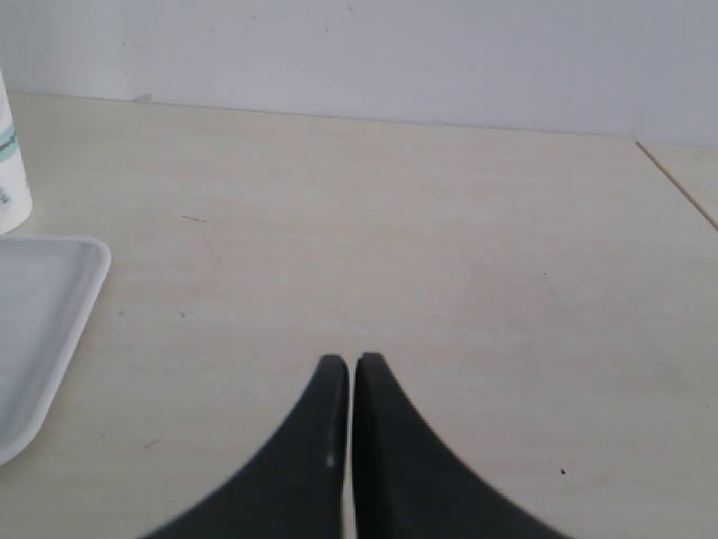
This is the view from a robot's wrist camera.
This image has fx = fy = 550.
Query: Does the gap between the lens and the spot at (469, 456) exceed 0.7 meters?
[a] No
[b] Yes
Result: a
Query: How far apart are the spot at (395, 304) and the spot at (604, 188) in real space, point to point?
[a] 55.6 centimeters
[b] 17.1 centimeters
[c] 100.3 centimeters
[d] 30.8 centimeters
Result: d
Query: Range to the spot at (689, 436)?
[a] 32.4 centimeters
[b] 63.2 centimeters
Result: a
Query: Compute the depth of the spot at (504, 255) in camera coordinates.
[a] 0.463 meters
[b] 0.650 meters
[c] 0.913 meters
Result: a
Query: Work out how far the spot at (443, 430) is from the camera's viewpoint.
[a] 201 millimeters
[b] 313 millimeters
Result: b
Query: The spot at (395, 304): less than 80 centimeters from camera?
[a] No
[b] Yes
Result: b
